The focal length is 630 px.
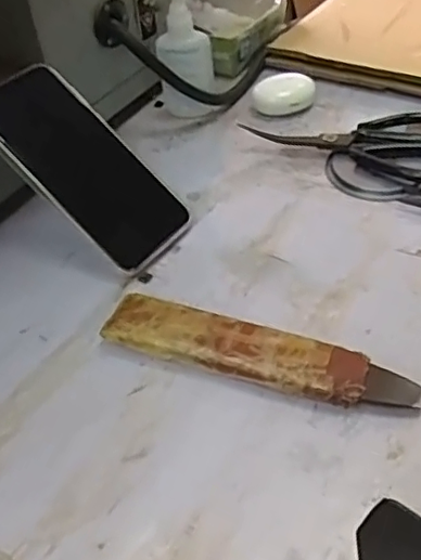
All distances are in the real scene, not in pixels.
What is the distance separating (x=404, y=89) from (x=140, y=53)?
9.37 inches

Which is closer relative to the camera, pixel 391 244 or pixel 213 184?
pixel 391 244

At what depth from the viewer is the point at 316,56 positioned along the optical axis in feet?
1.945

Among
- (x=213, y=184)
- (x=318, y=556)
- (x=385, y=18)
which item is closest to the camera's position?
(x=318, y=556)

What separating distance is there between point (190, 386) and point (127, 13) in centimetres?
33.6

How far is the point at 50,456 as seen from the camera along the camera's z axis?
1.162 feet

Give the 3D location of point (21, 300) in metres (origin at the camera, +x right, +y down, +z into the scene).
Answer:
(-0.129, 0.014, 0.437)

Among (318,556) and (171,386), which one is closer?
(318,556)

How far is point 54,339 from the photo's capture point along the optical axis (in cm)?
41.0

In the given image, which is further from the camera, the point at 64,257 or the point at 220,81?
the point at 220,81

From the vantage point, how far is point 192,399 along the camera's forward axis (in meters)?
0.370

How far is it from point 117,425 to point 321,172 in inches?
10.23

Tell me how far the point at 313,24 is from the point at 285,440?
0.470 meters

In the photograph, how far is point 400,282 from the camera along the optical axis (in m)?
0.414

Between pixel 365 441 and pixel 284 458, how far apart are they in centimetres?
4.3

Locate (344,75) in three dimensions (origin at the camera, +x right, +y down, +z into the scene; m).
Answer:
(0.127, -0.195, 0.590)

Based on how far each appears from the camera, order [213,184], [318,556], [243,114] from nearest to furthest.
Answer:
[318,556], [213,184], [243,114]

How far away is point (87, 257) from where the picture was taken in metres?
0.455

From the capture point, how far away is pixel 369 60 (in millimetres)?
573

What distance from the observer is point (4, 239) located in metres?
0.481

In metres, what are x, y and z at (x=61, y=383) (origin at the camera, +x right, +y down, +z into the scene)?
(-0.090, 0.062, 0.388)

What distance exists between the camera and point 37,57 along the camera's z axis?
47.4cm
